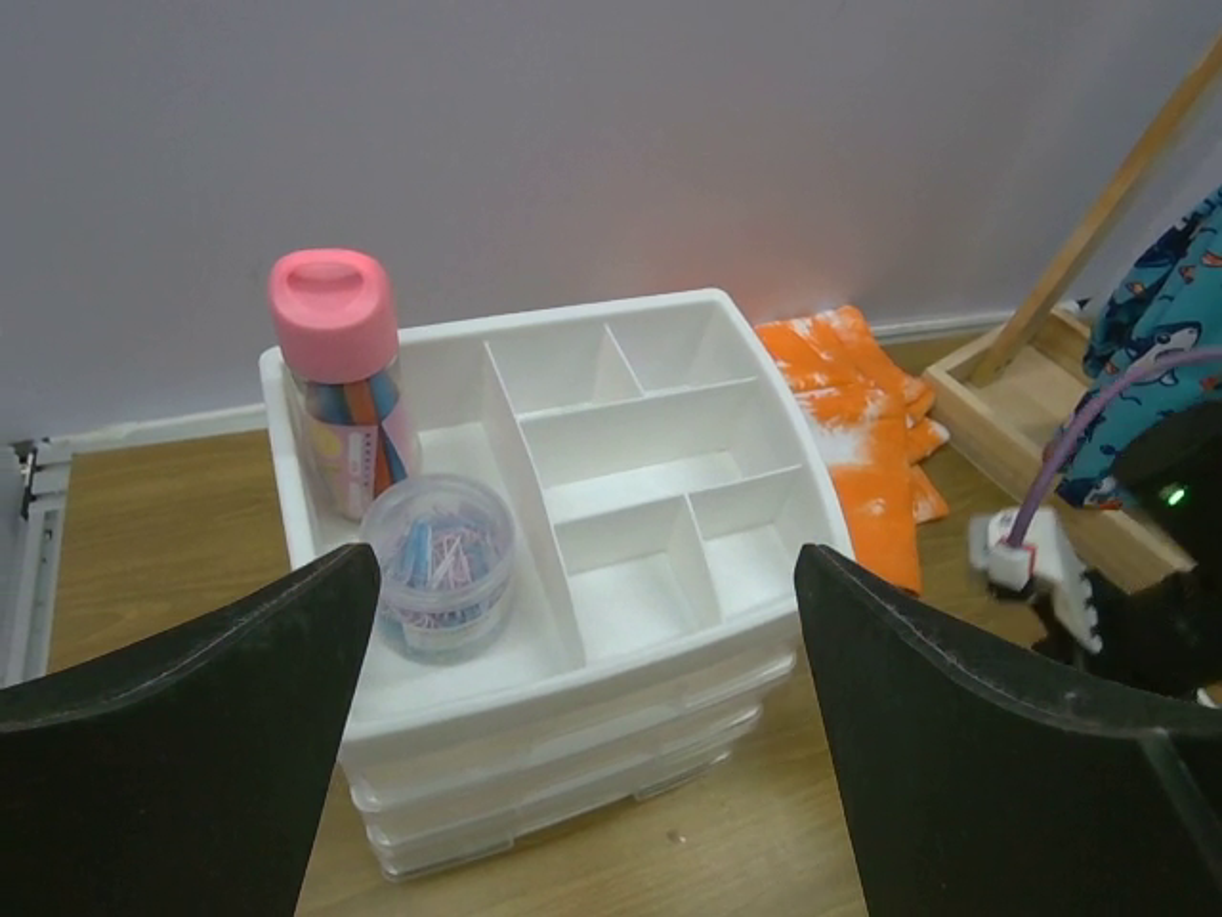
Q1. In the picture, would the orange cloth at (863, 405) be moved right or left to get to the pink cap at (333, 297)?
A1. Left

Q2. Along the camera's depth axis, is the pink cap at (333, 297) farther or closer than the orange cloth at (863, 405)?
A2. Closer

Q3. Would a finger opening of 2.3 in be wide enough for the pink cap at (333, 297)?
A3. Yes

